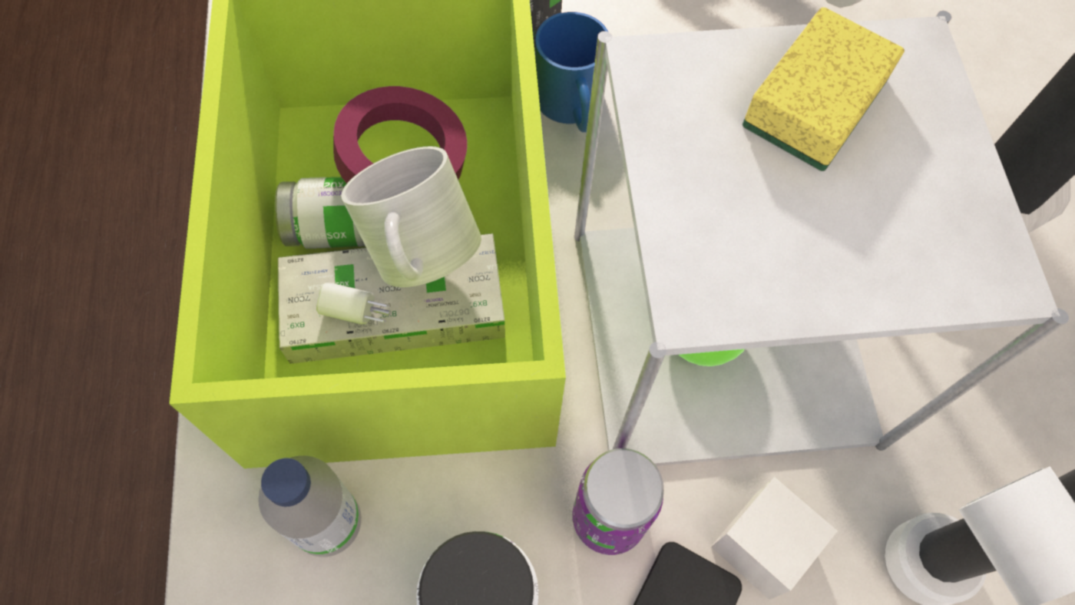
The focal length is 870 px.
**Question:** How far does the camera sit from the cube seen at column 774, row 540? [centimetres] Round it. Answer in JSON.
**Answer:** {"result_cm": 65}

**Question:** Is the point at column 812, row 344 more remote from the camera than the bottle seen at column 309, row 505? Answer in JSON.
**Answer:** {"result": true}

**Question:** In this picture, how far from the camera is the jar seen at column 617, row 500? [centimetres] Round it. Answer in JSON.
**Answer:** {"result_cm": 60}

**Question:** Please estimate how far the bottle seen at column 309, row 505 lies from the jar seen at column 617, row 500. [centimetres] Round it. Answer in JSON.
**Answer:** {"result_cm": 21}

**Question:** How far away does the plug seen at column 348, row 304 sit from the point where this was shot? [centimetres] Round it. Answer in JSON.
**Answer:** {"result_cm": 71}

